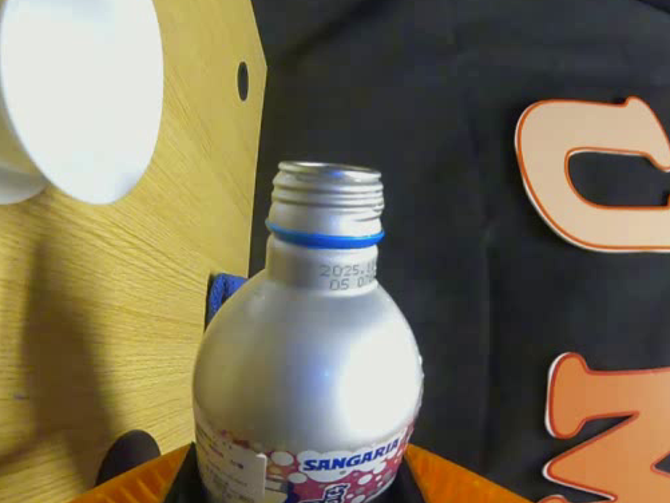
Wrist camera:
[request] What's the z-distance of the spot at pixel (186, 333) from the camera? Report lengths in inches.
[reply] Estimated at 12.9 inches.
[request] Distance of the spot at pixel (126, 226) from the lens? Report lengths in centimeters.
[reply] The camera is 24.0 centimeters from the spot at pixel (126, 226).
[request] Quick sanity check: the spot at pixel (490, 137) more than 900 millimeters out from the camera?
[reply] No
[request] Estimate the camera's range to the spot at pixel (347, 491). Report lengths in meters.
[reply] The camera is 0.085 meters from the spot at pixel (347, 491).
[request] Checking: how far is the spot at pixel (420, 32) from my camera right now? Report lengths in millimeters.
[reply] The camera is 526 millimeters from the spot at pixel (420, 32).
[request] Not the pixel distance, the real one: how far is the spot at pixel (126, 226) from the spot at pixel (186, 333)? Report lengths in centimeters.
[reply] It comes to 12.9 centimeters.
